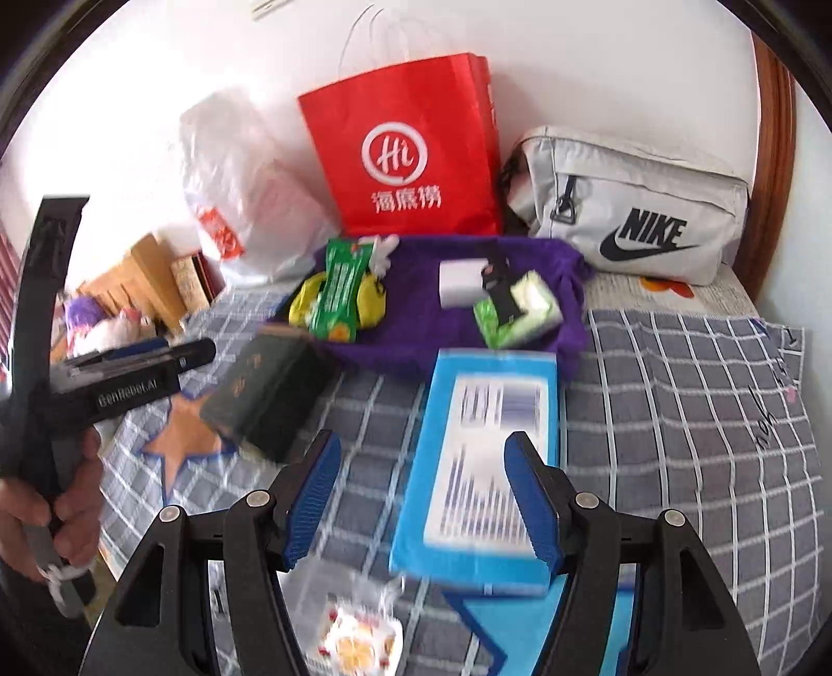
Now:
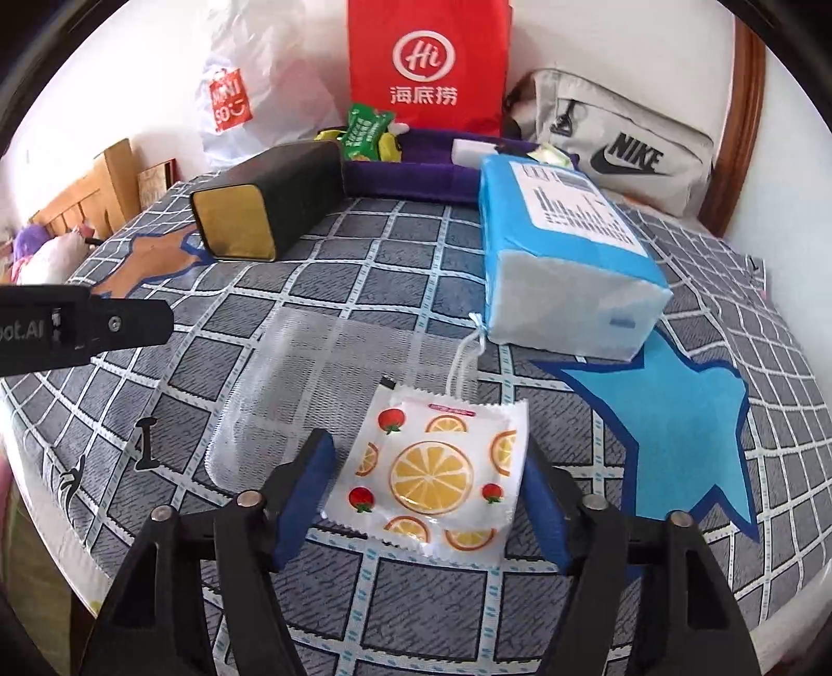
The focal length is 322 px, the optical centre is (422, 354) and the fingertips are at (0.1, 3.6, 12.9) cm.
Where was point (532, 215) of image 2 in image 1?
[428, 520]
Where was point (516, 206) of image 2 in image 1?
[422, 502]
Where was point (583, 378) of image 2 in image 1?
[477, 609]
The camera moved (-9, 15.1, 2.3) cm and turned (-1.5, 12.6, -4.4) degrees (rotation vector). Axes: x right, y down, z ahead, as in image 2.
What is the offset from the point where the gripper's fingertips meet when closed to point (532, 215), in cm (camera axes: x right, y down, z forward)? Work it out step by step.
Match in image 1: (428, 520)
Lens distortion: too large to triangulate
Depth by eye ≈ 13.6 cm
Right of the camera ≈ 5.2 cm
Down from the camera ≈ -6.6 cm
From the fingertips = (right, down, depth) − fingertips = (5.2, -6.6, 13.6) − (0.1, 3.6, 12.9) = (5.1, -10.2, 0.7) cm
Between the fingers? no
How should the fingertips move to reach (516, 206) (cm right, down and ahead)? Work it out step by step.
Match in image 1: (422, 502)
Lens distortion: too large to triangulate
Depth by eye ≈ 14.2 cm
Right of the camera ≈ 4.6 cm
Down from the camera ≈ -7.3 cm
From the fingertips = (right, down, depth) − fingertips = (4.6, -7.3, 14.2) − (0.1, 3.6, 12.9) = (4.5, -10.9, 1.3) cm
Between the fingers? no
